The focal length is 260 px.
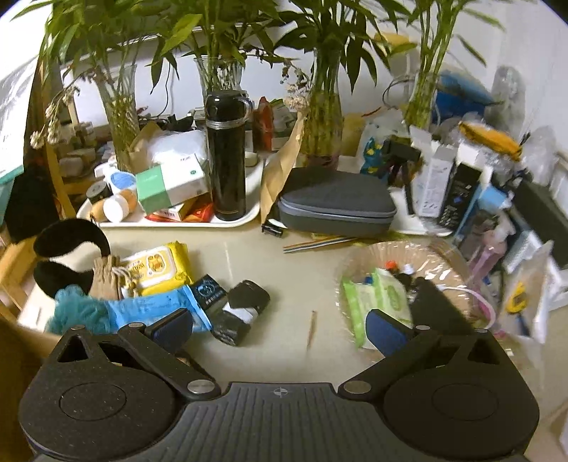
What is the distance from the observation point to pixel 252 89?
0.891 meters

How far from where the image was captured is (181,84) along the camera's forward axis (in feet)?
3.024

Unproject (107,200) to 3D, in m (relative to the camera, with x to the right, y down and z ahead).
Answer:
(-0.345, -0.094, 0.448)

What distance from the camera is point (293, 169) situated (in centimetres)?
51.1

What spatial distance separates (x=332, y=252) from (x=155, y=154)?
1.484 ft

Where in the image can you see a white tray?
[234, 222]

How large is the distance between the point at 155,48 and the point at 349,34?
2.750 feet

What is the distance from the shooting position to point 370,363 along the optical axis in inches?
12.83

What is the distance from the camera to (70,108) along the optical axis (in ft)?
2.898

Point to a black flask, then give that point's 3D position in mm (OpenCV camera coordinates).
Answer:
(227, 156), at (-87, -151, 423)

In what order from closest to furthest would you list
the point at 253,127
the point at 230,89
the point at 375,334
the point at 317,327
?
the point at 375,334 → the point at 317,327 → the point at 230,89 → the point at 253,127

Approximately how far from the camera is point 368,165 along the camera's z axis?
22.53 inches

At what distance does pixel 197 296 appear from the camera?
0.359 metres

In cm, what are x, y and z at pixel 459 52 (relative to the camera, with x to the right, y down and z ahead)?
(70.8, -76.5, 64.9)

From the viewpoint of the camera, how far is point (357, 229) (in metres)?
0.442

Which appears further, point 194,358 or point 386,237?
point 386,237

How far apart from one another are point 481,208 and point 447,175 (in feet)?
0.356

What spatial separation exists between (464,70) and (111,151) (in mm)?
1369

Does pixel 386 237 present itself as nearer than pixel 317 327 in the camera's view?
No
